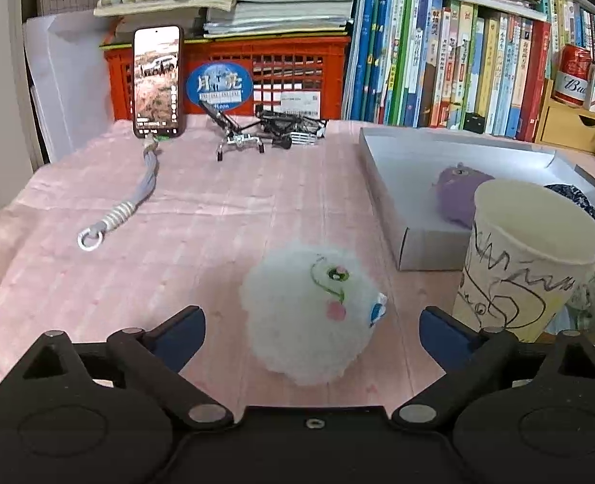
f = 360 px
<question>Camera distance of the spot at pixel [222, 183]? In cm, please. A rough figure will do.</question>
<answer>That's 35 centimetres.</answer>
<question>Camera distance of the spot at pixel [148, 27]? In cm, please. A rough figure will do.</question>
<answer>That's 40 centimetres.</answer>
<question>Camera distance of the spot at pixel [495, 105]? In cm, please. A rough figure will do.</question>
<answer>That's 54 centimetres.</answer>
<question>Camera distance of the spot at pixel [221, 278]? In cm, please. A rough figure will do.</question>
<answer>That's 24 centimetres.</answer>
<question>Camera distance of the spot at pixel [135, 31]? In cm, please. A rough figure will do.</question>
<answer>That's 40 centimetres.</answer>
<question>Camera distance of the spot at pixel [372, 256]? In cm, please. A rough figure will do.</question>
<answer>That's 26 centimetres.</answer>
